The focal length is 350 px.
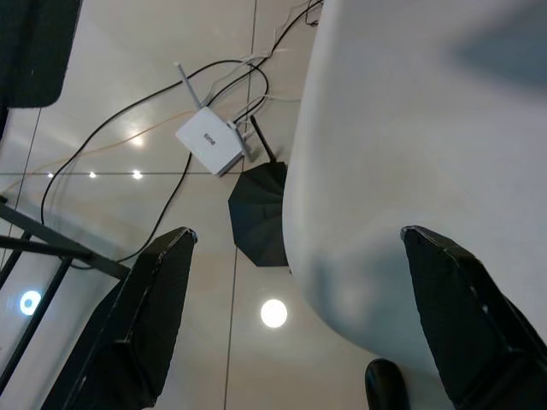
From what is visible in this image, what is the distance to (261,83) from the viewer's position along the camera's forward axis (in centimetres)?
89.1

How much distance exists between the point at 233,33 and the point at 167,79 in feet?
0.714

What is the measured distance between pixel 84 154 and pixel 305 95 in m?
0.768

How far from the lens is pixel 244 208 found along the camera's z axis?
2.582 feet

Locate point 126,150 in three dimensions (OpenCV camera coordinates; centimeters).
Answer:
(-38.2, -13.0, 89.3)

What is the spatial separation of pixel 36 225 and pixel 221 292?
39.8 centimetres

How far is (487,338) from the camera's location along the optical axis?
0.227ft

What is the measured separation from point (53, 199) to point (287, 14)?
77.0 centimetres

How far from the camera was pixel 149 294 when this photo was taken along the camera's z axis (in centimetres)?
7.5

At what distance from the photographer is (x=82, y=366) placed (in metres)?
0.061

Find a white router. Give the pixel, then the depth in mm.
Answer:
(214, 141), 834 mm

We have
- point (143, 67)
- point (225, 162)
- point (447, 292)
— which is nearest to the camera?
point (447, 292)

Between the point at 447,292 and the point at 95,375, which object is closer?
the point at 95,375

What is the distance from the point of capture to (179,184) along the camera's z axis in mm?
847

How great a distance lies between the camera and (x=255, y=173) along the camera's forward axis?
0.806 m

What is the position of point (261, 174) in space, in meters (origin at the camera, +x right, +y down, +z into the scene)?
(-0.035, -0.062, 0.804)

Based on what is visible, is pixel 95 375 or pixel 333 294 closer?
pixel 95 375

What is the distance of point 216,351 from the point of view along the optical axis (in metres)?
0.742
